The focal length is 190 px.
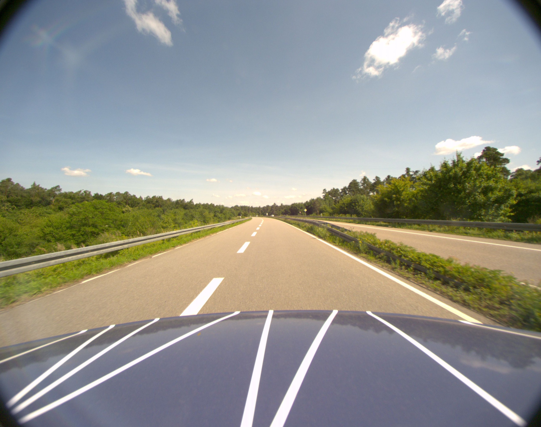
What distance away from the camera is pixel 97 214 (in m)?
35.6

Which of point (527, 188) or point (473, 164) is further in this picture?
point (527, 188)

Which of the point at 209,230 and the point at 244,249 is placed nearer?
the point at 244,249

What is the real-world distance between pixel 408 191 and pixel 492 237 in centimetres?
1314

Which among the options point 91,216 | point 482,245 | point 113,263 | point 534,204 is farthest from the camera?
point 91,216

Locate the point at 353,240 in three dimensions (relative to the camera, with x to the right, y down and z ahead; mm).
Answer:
(3483, 1078, 8101)

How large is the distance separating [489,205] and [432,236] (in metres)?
7.07

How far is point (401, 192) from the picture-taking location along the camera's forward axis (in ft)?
67.7

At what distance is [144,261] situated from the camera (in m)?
7.35

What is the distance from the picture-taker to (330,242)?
9711mm

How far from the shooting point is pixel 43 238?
35.3 meters

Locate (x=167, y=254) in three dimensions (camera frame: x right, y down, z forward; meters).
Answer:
(-4.79, 1.77, 8.75)

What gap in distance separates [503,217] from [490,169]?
3.82m

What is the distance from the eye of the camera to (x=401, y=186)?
66.8ft

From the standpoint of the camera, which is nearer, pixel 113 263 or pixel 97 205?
pixel 113 263

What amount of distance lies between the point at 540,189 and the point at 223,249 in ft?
134

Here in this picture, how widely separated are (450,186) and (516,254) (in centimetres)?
1001

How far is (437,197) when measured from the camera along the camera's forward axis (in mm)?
16095

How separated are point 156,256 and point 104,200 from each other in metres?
43.2

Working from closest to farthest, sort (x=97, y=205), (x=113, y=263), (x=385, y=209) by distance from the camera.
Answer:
(x=113, y=263) → (x=385, y=209) → (x=97, y=205)

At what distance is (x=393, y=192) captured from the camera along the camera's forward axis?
21627 mm

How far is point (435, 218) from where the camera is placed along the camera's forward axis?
53.6 ft

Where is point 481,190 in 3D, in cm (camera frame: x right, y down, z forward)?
(1477, -178, 1338)
